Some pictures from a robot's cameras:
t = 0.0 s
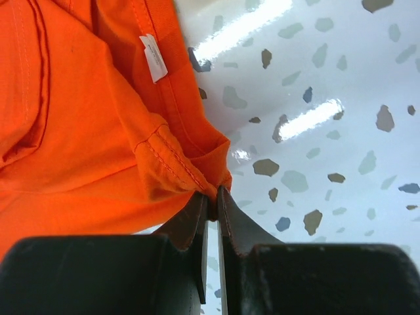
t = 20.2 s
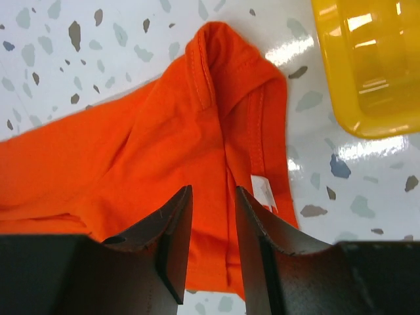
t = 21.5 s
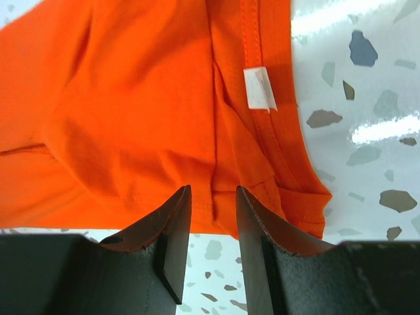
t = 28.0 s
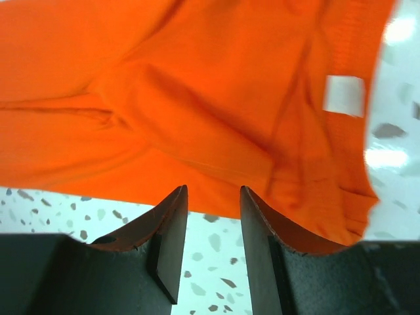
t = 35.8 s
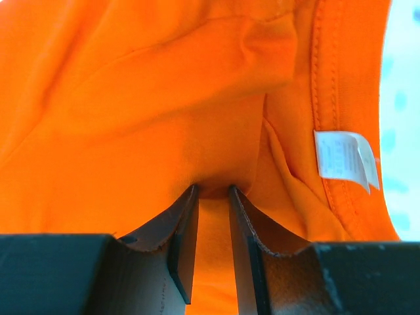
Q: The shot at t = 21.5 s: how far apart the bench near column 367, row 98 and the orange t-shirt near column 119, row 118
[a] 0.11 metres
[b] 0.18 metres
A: [b] 0.18 metres
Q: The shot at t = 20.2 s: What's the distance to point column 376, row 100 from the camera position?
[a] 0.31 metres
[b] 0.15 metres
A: [b] 0.15 metres
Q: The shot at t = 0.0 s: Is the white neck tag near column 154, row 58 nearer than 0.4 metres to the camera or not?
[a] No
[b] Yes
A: [b] Yes
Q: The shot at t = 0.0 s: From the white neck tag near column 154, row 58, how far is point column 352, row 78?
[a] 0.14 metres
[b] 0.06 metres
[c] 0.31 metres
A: [a] 0.14 metres
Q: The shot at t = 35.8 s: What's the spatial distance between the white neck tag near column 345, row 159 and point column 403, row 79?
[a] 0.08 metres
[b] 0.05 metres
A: [b] 0.05 metres
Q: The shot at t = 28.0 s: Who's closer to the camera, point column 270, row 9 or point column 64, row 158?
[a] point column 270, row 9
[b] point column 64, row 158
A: [a] point column 270, row 9
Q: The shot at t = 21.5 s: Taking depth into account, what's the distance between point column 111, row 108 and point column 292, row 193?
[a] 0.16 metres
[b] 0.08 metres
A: [a] 0.16 metres
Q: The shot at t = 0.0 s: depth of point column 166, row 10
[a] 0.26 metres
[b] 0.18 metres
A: [b] 0.18 metres
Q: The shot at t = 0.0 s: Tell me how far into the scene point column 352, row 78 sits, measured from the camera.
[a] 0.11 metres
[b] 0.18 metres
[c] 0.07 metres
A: [b] 0.18 metres
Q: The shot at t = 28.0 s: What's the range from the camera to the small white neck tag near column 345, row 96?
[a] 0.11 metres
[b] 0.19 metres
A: [b] 0.19 metres
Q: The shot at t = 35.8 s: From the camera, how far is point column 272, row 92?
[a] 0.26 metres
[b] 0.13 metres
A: [b] 0.13 metres
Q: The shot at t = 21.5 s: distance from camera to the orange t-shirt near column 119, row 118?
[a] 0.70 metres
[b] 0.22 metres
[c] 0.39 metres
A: [b] 0.22 metres
